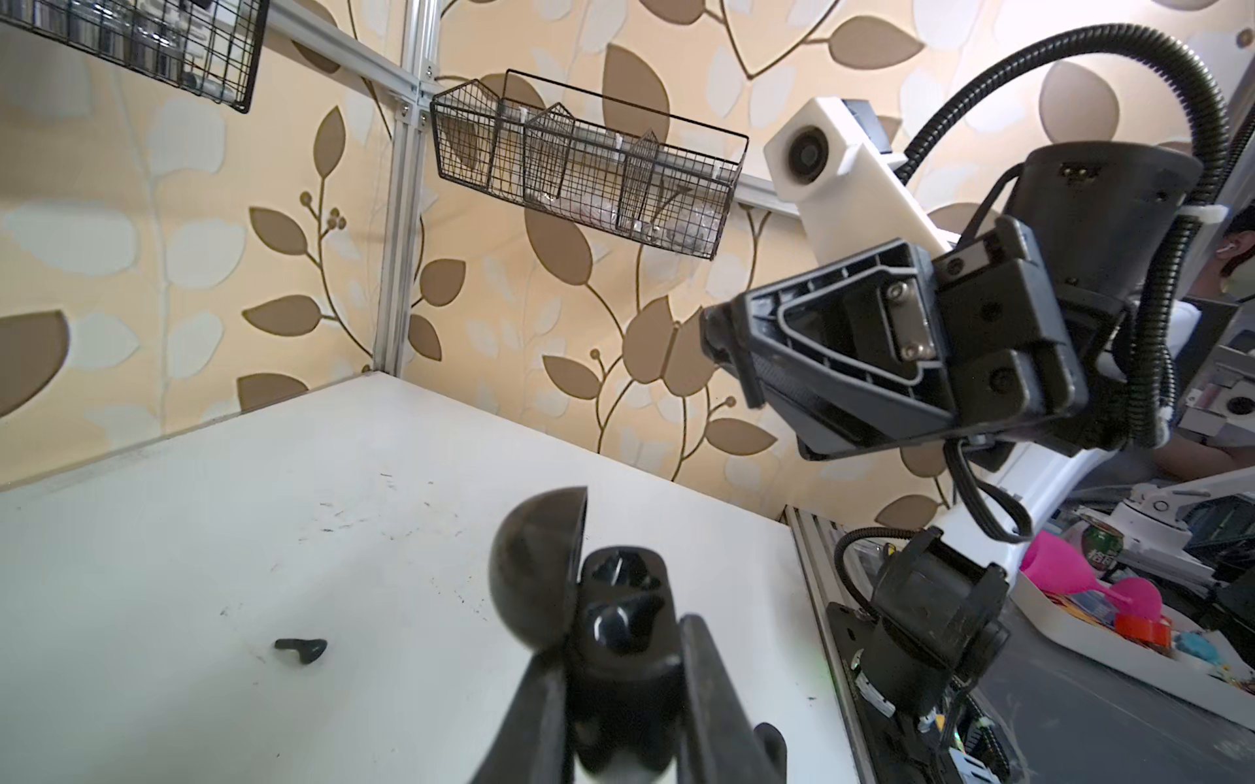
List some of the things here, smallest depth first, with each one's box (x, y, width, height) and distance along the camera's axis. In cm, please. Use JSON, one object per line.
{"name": "black wire basket", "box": [431, 71, 317, 188], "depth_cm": 58.7}
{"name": "pink plastic toy", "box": [1020, 532, 142, 89], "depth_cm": 63.7}
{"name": "green can", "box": [1081, 521, 42, 53], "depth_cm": 68.1}

